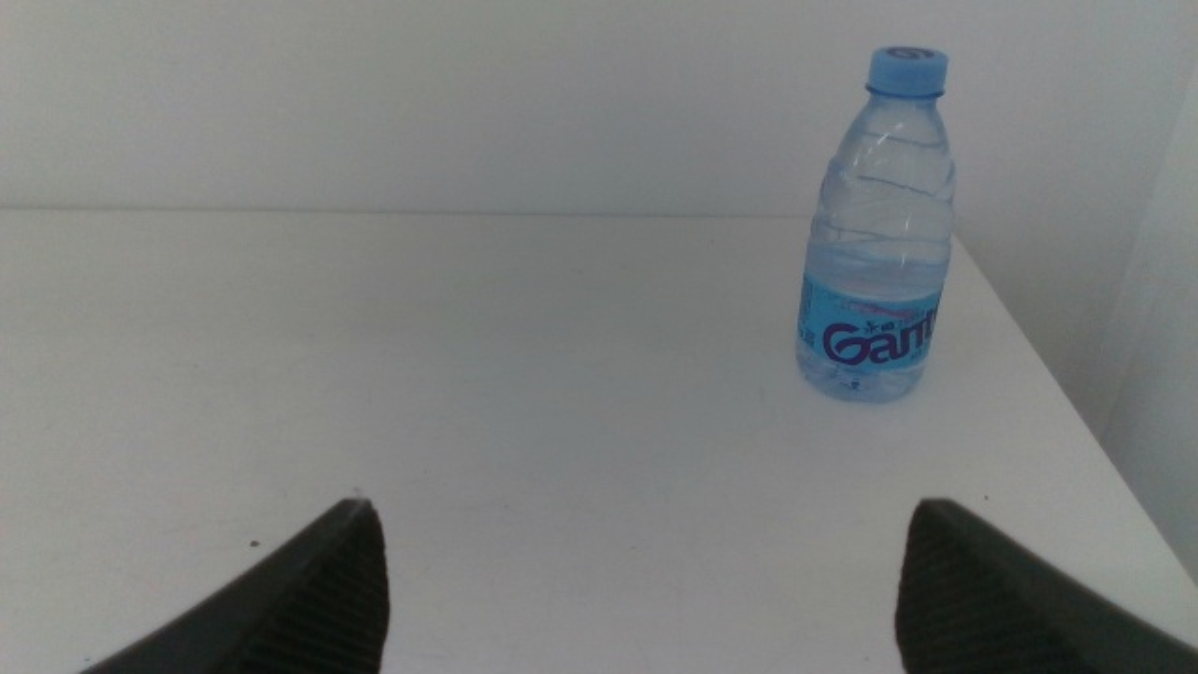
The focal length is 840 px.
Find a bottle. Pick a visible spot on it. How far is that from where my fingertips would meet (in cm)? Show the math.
Where the fingertips would meet: pixel (638, 570), depth ≈ 11.9 cm
Bottle: pixel (880, 244), depth ≈ 38.9 cm
Forward = object depth - fingertip depth = 38.9 - 11.9 = 27.0 cm
Right of the fingertips ≈ 12.8 cm
Down from the fingertips ≈ -7.7 cm
Total distance = √(forward² + right² + down²) = √(27.0² + 12.8² + (-7.7)²) = 30.9 cm
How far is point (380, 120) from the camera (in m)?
0.606
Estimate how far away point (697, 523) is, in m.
0.357
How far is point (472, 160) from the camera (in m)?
0.618
